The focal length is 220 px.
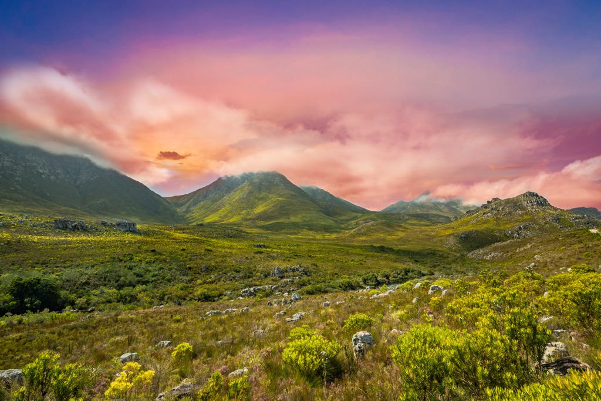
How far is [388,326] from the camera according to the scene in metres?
9.93

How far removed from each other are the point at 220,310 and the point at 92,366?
1078 centimetres

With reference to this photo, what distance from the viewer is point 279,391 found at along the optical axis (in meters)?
5.20

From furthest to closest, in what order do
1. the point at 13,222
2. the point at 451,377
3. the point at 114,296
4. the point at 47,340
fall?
the point at 13,222 → the point at 114,296 → the point at 47,340 → the point at 451,377

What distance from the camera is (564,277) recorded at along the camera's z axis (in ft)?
36.9

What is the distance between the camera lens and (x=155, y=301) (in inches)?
1008

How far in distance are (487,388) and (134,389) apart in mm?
8028

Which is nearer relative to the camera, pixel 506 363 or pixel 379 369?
pixel 506 363

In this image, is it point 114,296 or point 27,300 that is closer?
point 27,300

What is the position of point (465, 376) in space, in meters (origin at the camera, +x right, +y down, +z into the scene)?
(2.95, 3.14, 4.02)

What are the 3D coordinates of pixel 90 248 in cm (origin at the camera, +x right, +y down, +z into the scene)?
(-4595, 1051, 4906)

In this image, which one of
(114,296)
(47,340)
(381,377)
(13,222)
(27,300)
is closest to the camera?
(381,377)

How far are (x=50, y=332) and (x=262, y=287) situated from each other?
22037mm

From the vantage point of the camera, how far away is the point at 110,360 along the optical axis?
29.3ft

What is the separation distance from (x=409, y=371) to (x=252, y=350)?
6.48 m

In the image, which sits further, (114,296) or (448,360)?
(114,296)

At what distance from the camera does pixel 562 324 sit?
719cm

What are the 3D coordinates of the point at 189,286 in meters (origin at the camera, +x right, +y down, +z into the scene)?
(-15.78, 12.24, 31.88)

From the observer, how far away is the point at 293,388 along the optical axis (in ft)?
16.6

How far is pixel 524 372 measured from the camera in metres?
3.91

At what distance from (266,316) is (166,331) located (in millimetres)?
5820

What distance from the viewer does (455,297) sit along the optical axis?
12.5 meters

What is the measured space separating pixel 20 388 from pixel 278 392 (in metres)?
5.16
